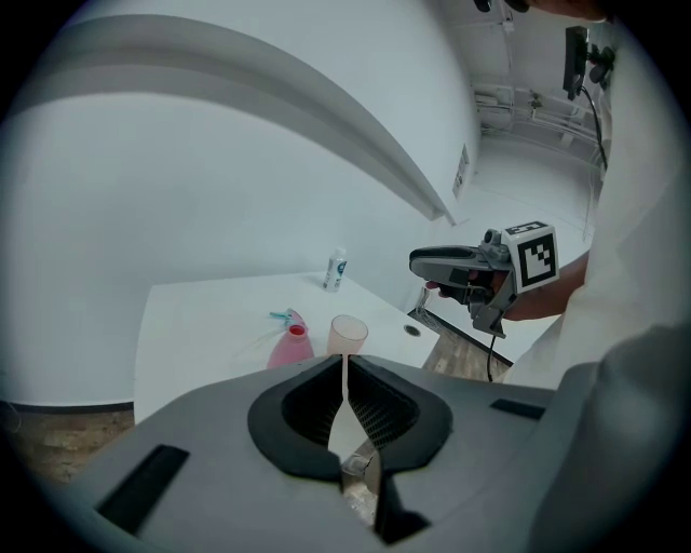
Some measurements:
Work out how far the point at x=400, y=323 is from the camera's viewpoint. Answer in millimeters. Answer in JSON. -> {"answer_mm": 583}
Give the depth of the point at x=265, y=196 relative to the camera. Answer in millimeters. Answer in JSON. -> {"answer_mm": 527}
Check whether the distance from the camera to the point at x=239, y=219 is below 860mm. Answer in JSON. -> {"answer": true}
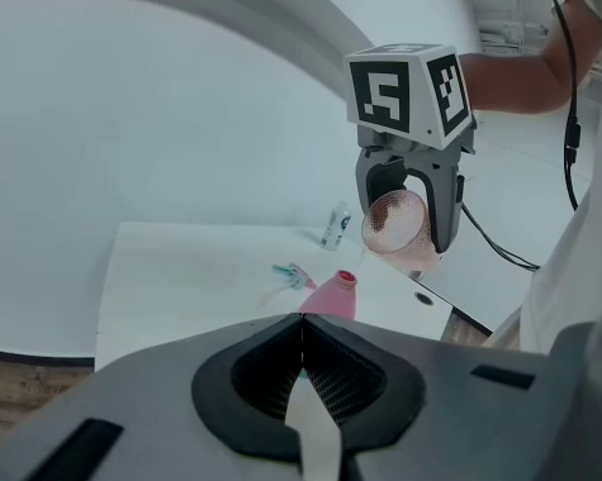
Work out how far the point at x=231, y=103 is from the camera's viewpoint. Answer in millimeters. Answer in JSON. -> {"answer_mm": 448}
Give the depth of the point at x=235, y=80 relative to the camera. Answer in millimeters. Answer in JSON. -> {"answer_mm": 418}
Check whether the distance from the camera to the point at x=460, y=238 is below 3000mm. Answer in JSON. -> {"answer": true}
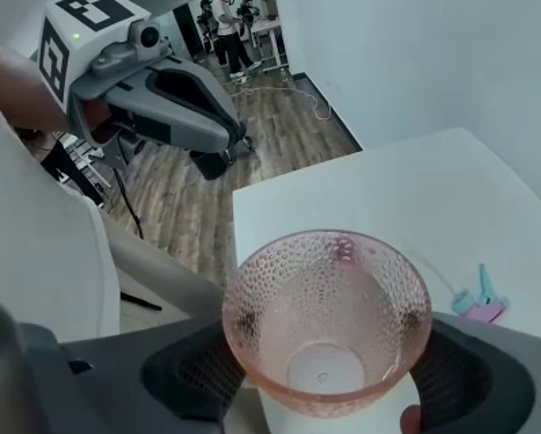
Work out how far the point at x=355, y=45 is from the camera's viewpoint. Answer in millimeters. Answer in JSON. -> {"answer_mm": 930}
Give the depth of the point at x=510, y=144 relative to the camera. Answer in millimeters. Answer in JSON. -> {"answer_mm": 255}
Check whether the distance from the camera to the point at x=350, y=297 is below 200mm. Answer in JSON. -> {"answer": true}
